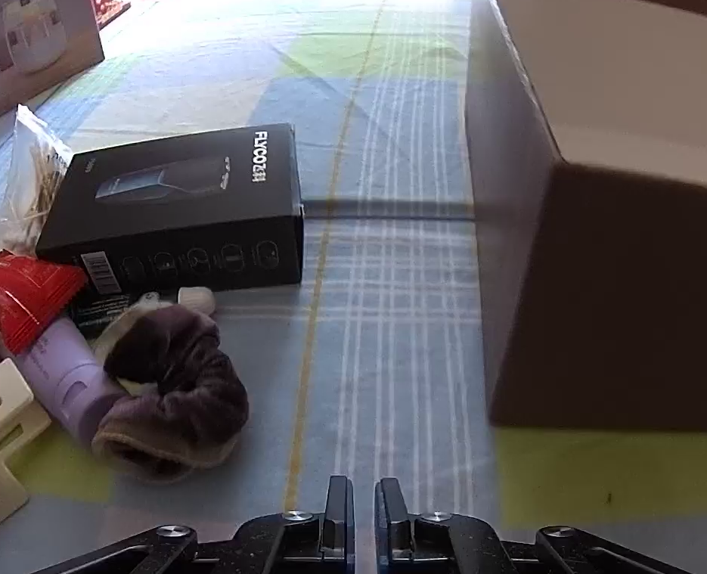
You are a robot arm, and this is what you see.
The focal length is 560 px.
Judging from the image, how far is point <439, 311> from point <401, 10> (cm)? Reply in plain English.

Close to 41.4 centimeters.

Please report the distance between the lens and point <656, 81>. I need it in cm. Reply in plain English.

Around 31.7 centimeters.

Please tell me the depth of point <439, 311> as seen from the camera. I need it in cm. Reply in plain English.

24.8 centimeters from the camera.

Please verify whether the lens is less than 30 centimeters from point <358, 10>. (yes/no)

No.

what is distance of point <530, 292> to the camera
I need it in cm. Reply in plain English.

Maybe 15.2 centimeters.

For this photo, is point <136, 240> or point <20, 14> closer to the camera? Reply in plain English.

Point <136, 240> is closer to the camera.

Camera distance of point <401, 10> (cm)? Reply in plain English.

Its depth is about 53.5 centimeters.

